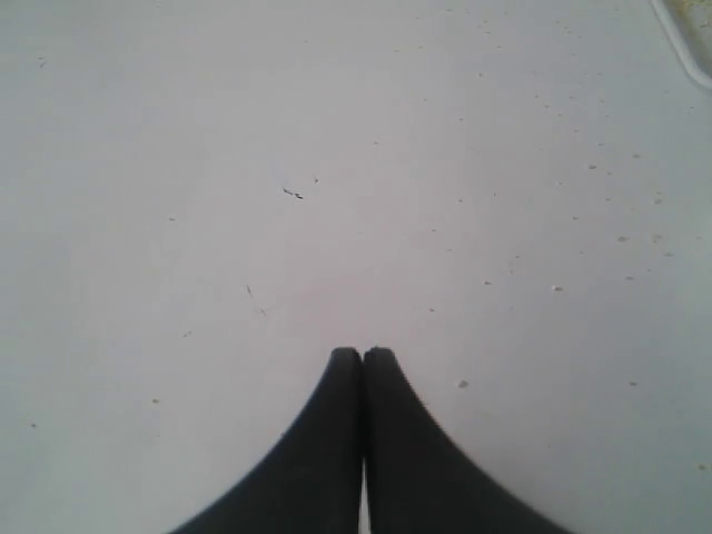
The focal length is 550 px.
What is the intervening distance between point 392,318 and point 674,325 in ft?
0.407

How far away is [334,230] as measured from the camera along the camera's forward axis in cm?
29.4

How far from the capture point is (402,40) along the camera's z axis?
419mm

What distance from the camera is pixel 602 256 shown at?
10.71 inches

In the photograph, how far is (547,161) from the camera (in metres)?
0.321

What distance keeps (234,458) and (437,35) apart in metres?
0.338

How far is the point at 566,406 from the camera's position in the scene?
222mm

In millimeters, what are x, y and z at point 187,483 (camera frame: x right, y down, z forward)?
(-64, 92, 211)

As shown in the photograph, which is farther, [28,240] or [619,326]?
[28,240]

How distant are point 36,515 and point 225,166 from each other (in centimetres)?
20.0

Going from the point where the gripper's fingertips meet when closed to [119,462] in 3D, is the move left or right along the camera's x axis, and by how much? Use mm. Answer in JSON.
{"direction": "left", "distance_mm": 94}

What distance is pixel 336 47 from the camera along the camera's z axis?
16.47 inches

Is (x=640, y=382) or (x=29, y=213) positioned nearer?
(x=640, y=382)

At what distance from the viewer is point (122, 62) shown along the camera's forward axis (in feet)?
1.386

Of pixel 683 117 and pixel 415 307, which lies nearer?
pixel 415 307

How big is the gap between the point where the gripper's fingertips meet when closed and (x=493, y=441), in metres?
0.117

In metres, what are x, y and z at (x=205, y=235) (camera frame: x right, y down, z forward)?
(-0.081, -0.004, 0.297)

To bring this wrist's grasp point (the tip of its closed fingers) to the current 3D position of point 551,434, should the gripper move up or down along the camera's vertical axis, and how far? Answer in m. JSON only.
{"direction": "down", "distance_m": 0.043}

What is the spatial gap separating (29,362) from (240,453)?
4.39 inches

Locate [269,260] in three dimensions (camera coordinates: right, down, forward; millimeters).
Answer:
(-44, 10, 282)

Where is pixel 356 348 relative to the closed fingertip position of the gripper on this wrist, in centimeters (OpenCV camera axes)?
(-0.1, 1.6, 12.4)

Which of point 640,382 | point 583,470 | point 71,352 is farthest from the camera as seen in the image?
point 71,352

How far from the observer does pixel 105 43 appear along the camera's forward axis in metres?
0.444

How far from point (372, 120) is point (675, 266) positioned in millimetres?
192

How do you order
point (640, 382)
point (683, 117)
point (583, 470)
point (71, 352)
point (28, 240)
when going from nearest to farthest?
point (583, 470)
point (640, 382)
point (71, 352)
point (28, 240)
point (683, 117)

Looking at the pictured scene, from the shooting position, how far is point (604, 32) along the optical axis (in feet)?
1.346

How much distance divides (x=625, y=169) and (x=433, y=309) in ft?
0.489
